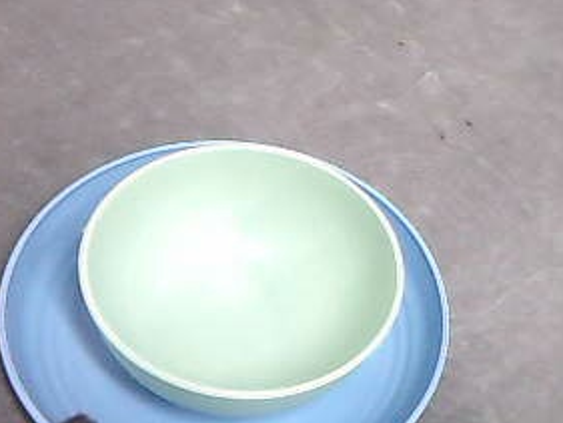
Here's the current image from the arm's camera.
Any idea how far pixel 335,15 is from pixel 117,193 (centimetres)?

approximately 25.3 centimeters

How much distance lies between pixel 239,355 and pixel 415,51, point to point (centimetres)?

approximately 27.0 centimeters

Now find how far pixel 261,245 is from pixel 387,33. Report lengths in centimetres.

approximately 21.9 centimeters

